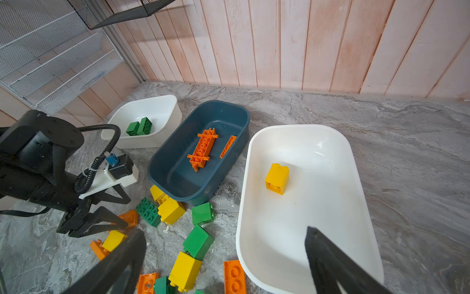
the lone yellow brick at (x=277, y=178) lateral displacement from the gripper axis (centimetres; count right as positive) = 10.1
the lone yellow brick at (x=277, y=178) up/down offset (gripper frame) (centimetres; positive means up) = -10.0
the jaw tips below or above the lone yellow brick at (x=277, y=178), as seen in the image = below
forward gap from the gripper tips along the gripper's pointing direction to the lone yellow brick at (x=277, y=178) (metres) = 0.177
